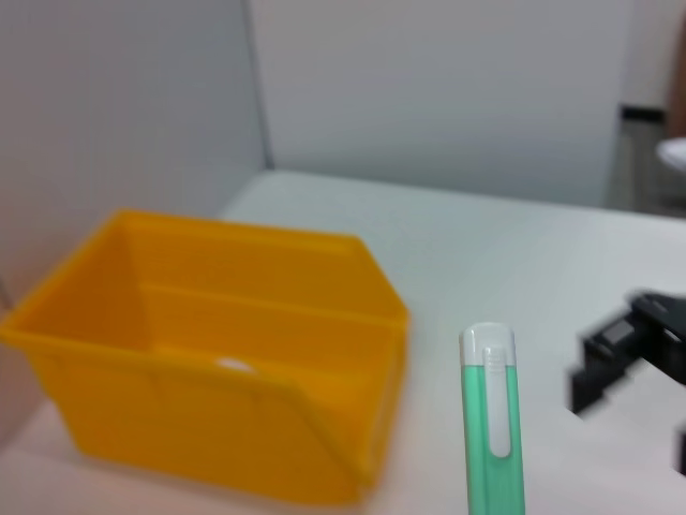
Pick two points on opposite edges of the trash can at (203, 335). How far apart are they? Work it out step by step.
Physical size ~ 17.4 cm
Endpoints: (183, 476), (220, 221)
Size in pixels = sqrt((220 - 183)**2 + (476 - 221)**2) = 258 px
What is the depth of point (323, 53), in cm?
72.7
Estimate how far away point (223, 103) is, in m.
0.687
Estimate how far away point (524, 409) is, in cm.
47.1
